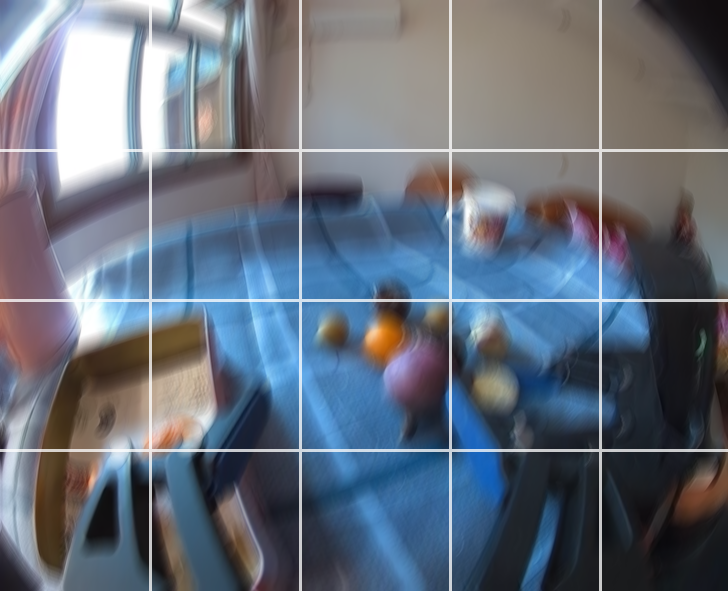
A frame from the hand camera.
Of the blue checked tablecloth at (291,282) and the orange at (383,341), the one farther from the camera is the blue checked tablecloth.
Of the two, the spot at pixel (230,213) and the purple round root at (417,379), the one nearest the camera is the purple round root at (417,379).
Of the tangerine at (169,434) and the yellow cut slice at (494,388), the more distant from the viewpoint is the yellow cut slice.
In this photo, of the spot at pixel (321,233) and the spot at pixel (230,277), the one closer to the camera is the spot at pixel (230,277).
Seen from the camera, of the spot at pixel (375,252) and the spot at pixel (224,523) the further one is the spot at pixel (375,252).
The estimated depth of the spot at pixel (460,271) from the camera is 0.38 meters.
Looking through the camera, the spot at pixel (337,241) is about 0.42 meters away.
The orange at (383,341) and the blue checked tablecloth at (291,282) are 0.16 meters apart.
